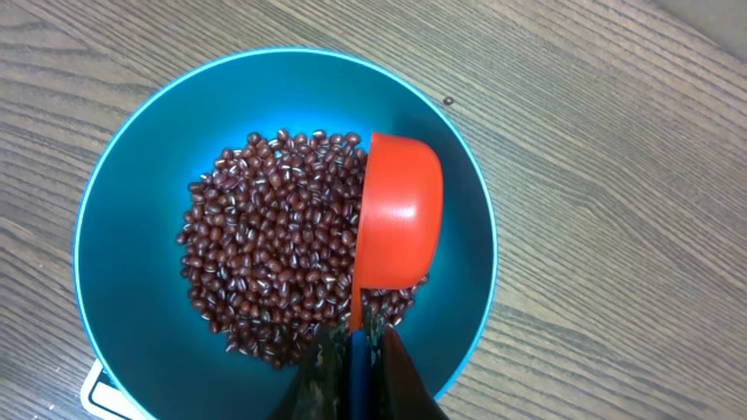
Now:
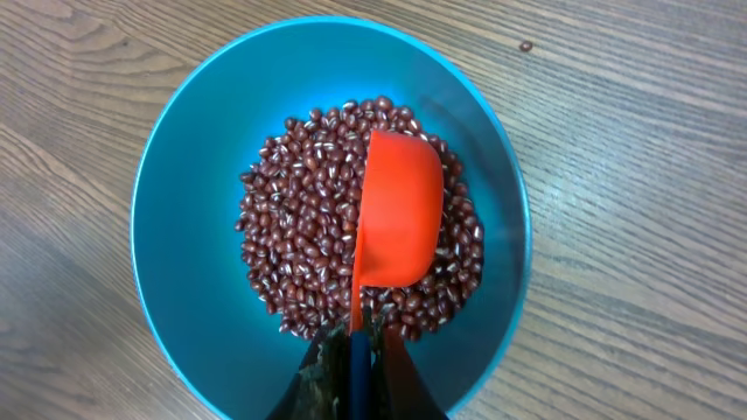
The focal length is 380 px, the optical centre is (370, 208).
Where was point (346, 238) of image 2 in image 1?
[312, 254]
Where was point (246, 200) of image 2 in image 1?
[194, 211]
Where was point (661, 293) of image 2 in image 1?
[533, 299]
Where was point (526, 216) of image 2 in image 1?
[495, 238]
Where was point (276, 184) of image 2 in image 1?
[234, 198]
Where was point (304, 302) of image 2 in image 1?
[258, 318]
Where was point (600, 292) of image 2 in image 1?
[495, 300]
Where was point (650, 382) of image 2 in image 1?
[525, 367]
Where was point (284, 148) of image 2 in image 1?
[243, 162]
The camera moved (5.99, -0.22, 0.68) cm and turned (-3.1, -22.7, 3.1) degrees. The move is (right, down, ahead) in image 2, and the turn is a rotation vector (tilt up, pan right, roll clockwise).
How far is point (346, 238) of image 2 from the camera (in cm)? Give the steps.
Match in image 1: (312, 254)
Lens distortion: small
With the camera's turn undone = (312, 254) rotated by (3.1, 22.7, -3.1) degrees = (467, 233)
Parallax in x = 467 - 346 = 121 px
Pixels from centre = 467 - 370 = 97 px
Depth = (focal length * move right - pixels from centre * move ahead) / parallax = (380 * 5.99 - 97 * 0.68) / 121 = (2276.2 - 65.96) / 121 = 2210.24 / 121 = 18.3 cm
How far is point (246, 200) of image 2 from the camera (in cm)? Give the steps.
Match in image 1: (194, 211)
Lens distortion: small
With the camera's turn undone = (194, 211) rotated by (3.1, 22.7, -3.1) degrees = (355, 196)
Parallax in x = 355 - 246 = 109 px
Pixels from centre = 355 - 370 = -15 px
Depth = (focal length * move right - pixels from centre * move ahead) / parallax = (380 * 5.99 - (-15) * 0.68) / 109 = (2276.2 - (-10.2)) / 109 = 2286.4 / 109 = 21.0 cm
